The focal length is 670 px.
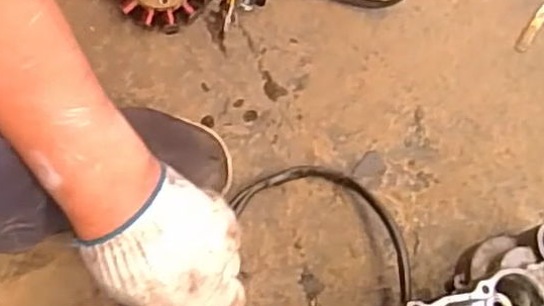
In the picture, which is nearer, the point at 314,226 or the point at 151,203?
the point at 151,203

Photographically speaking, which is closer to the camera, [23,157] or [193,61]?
[23,157]

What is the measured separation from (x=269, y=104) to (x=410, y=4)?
15.7cm

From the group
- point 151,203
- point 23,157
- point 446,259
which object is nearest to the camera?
point 23,157

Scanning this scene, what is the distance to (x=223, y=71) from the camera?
1.958 feet

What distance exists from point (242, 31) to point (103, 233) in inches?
10.41

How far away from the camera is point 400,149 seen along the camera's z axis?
57.8 centimetres

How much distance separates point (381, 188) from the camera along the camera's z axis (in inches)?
22.45

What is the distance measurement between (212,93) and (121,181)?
7.98 inches

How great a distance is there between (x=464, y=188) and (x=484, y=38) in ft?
0.454

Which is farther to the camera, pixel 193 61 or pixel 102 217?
pixel 193 61

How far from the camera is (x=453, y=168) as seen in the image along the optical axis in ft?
1.885

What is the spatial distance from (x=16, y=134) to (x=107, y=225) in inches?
3.22

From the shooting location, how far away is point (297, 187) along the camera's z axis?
57.1 cm

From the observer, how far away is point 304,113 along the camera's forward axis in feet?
1.925

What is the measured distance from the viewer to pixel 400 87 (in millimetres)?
591

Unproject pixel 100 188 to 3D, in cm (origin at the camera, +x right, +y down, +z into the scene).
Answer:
(-10.2, 2.1, 39.5)

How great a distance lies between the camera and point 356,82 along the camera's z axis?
1.944ft

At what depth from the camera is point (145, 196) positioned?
0.421 metres

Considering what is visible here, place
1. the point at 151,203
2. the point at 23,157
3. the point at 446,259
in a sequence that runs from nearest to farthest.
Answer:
the point at 23,157 → the point at 151,203 → the point at 446,259

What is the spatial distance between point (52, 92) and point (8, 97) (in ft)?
0.075

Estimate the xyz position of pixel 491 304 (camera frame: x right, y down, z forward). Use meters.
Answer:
(0.161, 0.111, 0.489)

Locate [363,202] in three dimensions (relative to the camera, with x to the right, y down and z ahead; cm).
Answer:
(7.8, 4.2, 56.5)
